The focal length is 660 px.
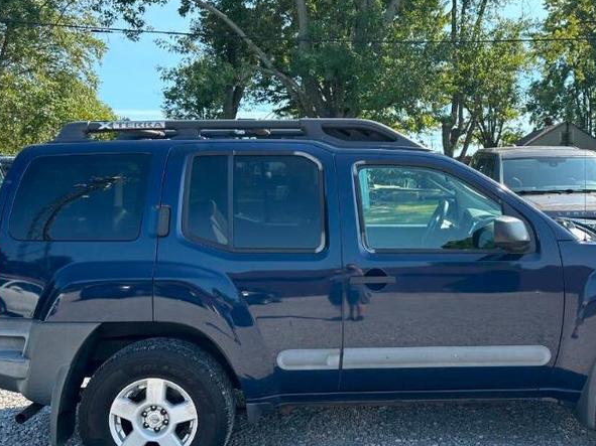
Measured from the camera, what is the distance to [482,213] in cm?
361

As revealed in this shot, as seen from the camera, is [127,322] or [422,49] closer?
[127,322]

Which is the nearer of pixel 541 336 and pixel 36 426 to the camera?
pixel 541 336

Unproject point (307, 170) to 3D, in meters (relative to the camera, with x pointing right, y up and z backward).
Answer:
(0.05, 0.29, -3.68)

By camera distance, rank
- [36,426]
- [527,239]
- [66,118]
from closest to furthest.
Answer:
[527,239] < [36,426] < [66,118]

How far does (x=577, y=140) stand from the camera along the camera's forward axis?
40.3 m

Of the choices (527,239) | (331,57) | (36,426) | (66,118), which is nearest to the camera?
(527,239)

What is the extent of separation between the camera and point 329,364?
139 inches

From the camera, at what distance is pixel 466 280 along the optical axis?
347cm

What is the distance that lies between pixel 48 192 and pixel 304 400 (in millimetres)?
1796

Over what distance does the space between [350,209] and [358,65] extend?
18504 mm

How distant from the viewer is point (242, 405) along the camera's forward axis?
3902 mm

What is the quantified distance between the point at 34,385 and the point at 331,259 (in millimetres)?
1709

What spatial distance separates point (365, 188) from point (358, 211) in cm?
16

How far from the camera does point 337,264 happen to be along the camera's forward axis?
3.50 meters

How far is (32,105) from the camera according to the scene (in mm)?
28088

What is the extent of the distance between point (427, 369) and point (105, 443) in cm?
173

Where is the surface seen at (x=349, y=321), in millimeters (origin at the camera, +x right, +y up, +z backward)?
(277, -525, -3502)

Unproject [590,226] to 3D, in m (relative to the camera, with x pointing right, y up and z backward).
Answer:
(1.90, -0.02, -4.12)

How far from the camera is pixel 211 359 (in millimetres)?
3610

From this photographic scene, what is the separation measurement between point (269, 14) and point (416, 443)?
82.0 feet

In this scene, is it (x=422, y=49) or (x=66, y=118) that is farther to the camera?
(x=66, y=118)

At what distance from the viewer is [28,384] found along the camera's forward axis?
12.0 ft
